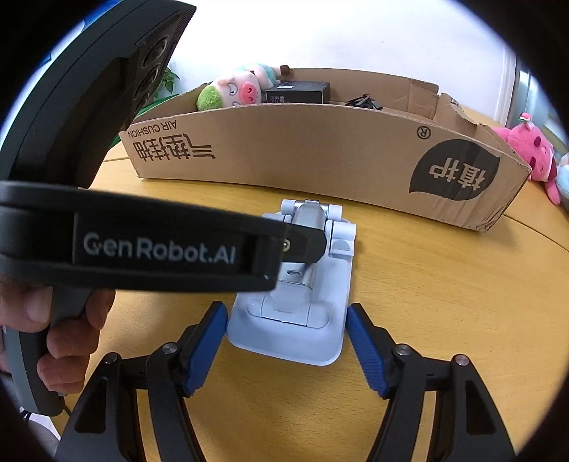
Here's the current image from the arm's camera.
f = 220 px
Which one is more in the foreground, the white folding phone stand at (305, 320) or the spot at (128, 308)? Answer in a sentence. Comparing the white folding phone stand at (305, 320) and the spot at (128, 308), the smaller distance from the camera belongs to the white folding phone stand at (305, 320).
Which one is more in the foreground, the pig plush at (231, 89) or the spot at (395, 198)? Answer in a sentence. Comparing the pig plush at (231, 89) and the spot at (395, 198), the smaller distance from the camera belongs to the spot at (395, 198).
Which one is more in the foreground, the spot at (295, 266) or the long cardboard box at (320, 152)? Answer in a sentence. Comparing the spot at (295, 266) and the long cardboard box at (320, 152), the smaller distance from the camera belongs to the spot at (295, 266).
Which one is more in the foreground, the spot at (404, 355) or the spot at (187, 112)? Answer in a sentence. Comparing the spot at (404, 355) and the spot at (187, 112), the smaller distance from the camera belongs to the spot at (404, 355).
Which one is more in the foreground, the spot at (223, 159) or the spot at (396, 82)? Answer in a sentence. Comparing the spot at (223, 159) and the spot at (396, 82), the smaller distance from the camera belongs to the spot at (223, 159).
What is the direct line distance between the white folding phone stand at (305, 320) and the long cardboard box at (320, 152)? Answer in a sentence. distance from the white folding phone stand at (305, 320) to the long cardboard box at (320, 152) is roughly 11.5 centimeters
